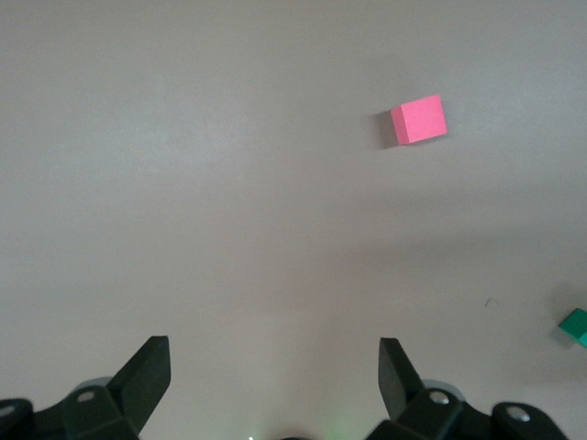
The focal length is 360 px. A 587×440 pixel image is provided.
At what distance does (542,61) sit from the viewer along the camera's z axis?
0.571 metres

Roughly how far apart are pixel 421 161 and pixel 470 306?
0.281 m

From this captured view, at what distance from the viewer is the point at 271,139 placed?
595 millimetres

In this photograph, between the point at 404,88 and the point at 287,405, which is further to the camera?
the point at 287,405

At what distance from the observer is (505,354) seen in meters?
0.660

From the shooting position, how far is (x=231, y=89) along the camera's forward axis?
581mm

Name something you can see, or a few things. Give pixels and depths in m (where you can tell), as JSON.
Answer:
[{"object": "red cube", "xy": [419, 120], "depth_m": 0.530}, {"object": "green cube", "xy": [575, 326]}]

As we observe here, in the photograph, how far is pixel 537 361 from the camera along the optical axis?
662mm

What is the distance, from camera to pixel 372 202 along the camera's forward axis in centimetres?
61.2

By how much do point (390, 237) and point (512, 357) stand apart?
33.2 cm

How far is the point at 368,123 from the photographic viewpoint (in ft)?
1.932

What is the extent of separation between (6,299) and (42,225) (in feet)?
0.523

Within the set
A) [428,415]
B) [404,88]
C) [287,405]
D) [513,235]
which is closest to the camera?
[428,415]

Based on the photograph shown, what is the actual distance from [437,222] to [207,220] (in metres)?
0.399

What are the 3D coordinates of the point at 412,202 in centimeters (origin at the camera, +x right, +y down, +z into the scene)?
(19.9, -3.8, 61.1)

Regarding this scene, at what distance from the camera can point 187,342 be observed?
65.8 cm

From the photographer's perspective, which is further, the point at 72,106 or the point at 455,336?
the point at 455,336

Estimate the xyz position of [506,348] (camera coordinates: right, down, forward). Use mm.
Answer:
(393, 233, 658)
